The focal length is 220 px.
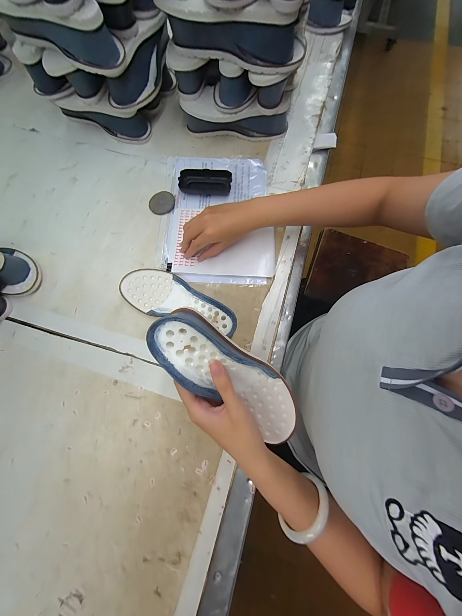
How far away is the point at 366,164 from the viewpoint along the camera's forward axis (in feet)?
4.93

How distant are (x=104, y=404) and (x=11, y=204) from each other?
0.48m

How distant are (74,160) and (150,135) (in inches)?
7.31

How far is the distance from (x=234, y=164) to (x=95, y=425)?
0.59 m

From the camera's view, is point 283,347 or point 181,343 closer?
point 181,343

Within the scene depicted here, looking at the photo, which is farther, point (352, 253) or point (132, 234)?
point (352, 253)

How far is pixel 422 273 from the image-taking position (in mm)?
204

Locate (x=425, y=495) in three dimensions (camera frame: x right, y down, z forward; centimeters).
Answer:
(13.0, 12.6, 14.4)

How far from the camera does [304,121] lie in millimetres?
523

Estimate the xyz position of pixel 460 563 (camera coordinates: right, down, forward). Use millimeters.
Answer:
(136, 152, 128)

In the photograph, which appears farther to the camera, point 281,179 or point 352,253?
point 352,253

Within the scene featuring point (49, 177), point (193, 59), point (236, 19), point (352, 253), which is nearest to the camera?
point (236, 19)

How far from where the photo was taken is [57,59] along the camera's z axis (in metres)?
0.40

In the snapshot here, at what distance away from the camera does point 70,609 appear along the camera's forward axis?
0.31 m

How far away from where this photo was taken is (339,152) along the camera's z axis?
1.44 meters

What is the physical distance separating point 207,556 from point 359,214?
23.18 inches

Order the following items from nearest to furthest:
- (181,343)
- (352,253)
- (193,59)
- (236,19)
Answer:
(181,343), (236,19), (193,59), (352,253)

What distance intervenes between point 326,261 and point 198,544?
73.7 centimetres

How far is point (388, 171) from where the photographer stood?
60.03 inches

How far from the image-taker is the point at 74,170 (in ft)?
1.63

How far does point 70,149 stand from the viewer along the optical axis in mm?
511

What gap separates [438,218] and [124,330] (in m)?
0.50

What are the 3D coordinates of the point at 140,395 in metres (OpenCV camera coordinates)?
(-0.160, 0.155, 0.380)
